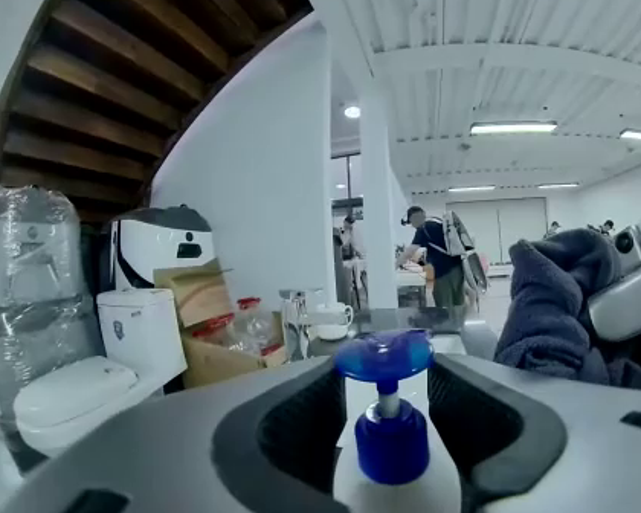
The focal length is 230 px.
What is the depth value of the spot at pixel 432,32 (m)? 1.27 m
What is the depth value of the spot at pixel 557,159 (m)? 2.68 m
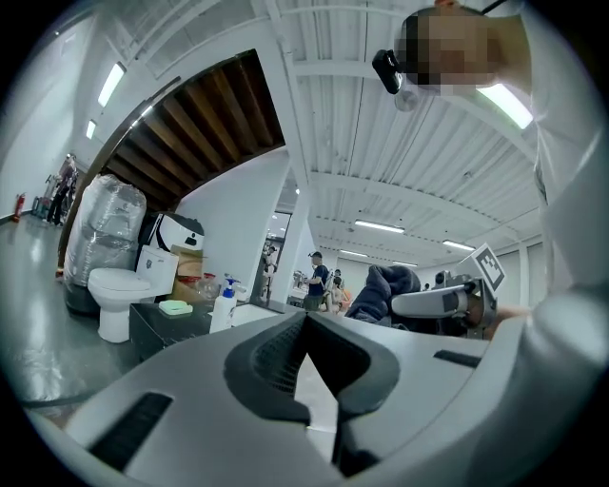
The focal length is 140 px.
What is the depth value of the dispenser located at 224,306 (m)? 0.35 m
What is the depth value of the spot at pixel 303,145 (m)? 1.63 m
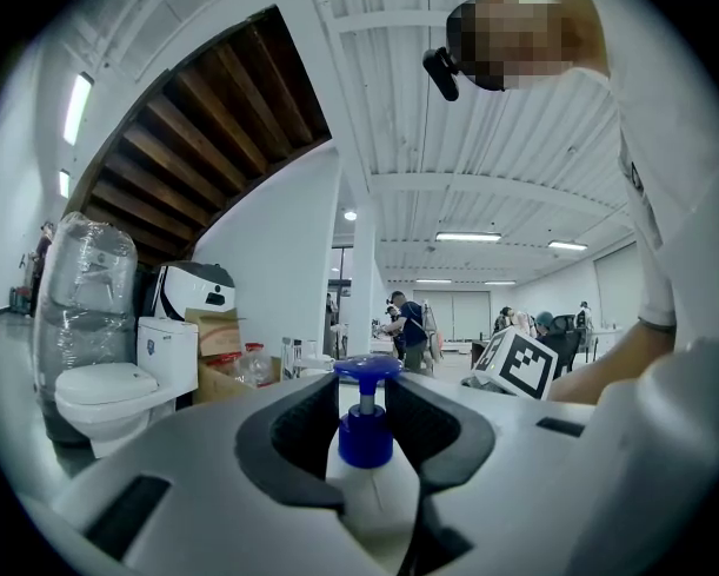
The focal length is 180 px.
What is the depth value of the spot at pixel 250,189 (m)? 1.43 m
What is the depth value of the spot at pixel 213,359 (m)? 0.81 m
